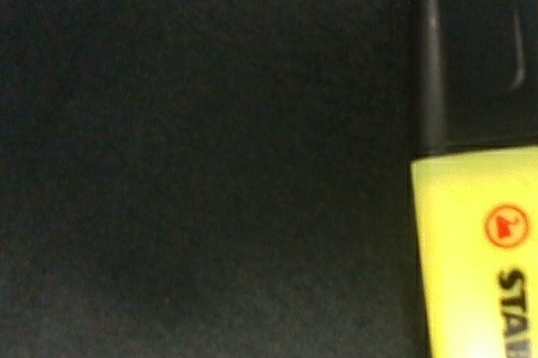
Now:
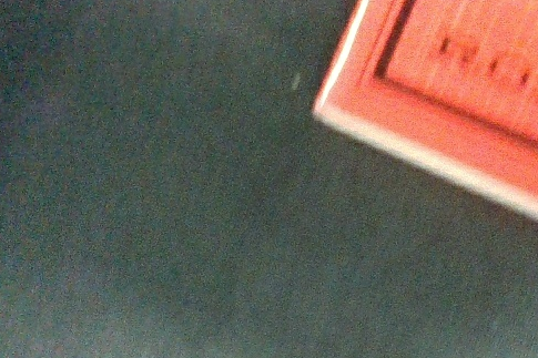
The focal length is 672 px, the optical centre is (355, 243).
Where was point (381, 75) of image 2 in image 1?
out of view
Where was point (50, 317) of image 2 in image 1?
out of view
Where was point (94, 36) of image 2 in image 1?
out of view
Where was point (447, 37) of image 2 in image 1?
out of view
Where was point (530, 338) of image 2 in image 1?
out of view
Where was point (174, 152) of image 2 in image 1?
out of view
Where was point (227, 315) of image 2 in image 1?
out of view
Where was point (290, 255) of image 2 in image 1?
out of view
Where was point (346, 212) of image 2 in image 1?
out of view
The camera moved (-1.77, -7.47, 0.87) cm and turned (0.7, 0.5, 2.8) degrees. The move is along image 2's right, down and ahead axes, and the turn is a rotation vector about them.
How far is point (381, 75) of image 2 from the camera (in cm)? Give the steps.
Match in image 1: out of view, so can't triangulate
Depth: about 10.8 cm
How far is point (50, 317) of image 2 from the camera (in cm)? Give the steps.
Match in image 1: out of view, so can't triangulate
Depth: about 11.8 cm
